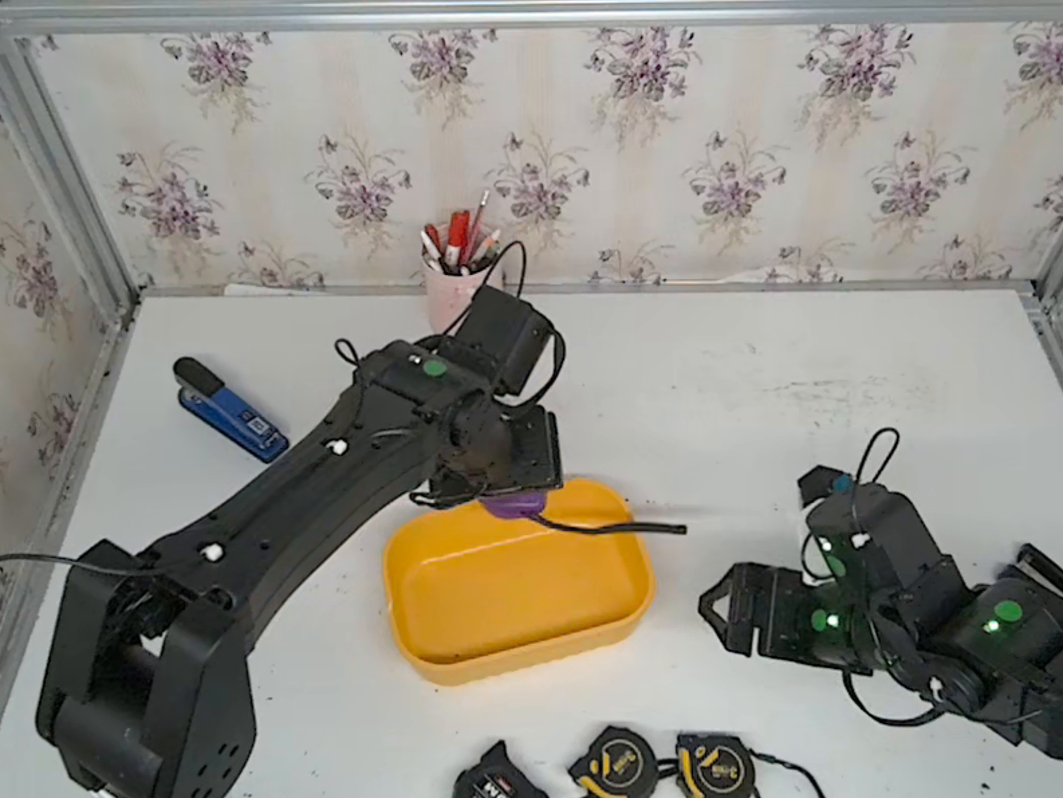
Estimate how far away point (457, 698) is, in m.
0.896
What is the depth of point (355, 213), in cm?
119.0
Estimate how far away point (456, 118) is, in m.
1.089
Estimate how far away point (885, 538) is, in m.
0.602
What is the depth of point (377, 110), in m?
1.081
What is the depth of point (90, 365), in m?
1.208
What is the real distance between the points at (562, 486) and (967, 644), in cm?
33.8
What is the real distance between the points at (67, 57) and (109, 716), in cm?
78.8
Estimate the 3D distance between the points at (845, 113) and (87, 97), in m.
0.830
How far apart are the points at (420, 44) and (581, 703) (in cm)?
68.3
